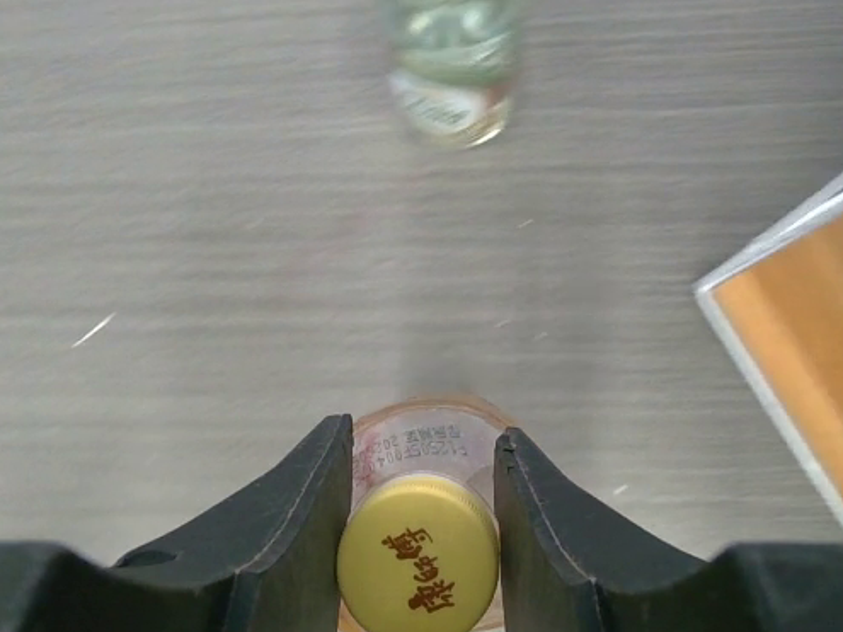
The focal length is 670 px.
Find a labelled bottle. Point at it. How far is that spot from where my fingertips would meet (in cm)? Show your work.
Where the fingertips would meet: at (422, 441), depth: about 14.9 cm
Labelled bottle: at (450, 4), depth: about 26.3 cm
Forward = object depth - fingertip depth = 26.3 - 14.9 = 11.4 cm
Right of the fingertips: about 0.9 cm
Down from the fingertips: about -15.9 cm
Distance = sqrt(forward^2 + right^2 + down^2) = sqrt(11.4^2 + 0.9^2 + (-15.9)^2) = 19.6 cm
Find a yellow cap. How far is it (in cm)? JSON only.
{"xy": [419, 557], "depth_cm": 12.1}
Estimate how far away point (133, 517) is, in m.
0.367
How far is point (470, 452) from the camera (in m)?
0.160
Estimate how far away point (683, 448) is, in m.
0.348
